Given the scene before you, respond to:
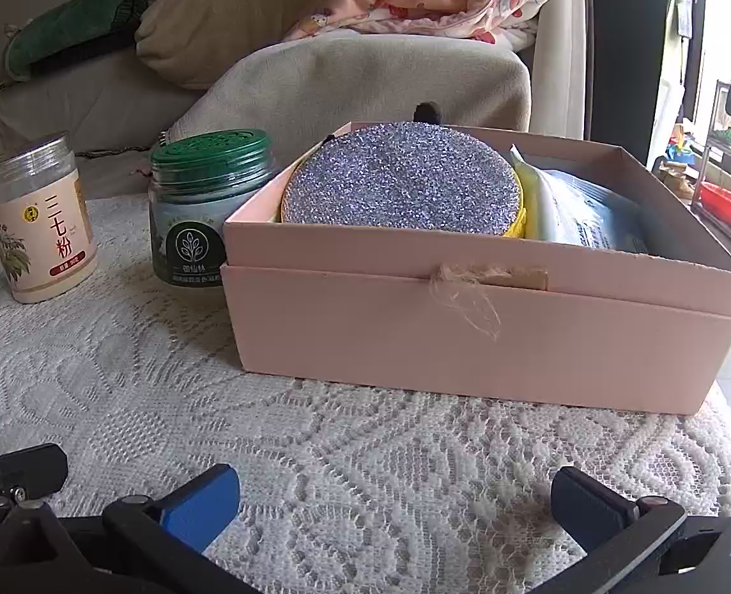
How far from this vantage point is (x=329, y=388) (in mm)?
189

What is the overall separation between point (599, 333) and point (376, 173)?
119mm

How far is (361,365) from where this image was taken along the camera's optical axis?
183 mm

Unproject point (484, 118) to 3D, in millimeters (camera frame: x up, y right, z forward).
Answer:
(142, 90, 348)

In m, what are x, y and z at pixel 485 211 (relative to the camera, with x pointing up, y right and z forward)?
(0.036, 0.049, 0.193)

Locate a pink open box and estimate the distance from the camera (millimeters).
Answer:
(484, 323), 162 millimeters

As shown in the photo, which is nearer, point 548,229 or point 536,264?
point 536,264

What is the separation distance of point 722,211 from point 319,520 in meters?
2.555

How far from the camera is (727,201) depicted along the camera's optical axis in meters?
1.845

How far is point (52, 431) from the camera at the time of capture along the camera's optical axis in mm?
170

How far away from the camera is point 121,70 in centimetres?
94.2

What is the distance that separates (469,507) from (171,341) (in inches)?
6.31

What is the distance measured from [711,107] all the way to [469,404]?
2737mm

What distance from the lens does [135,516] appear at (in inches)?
3.03

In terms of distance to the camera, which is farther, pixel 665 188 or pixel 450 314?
pixel 665 188

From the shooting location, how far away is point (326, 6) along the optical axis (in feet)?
1.726

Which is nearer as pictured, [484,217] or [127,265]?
[484,217]

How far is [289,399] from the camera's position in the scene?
0.185 meters

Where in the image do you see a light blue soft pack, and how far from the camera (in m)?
(592, 215), 0.214 m
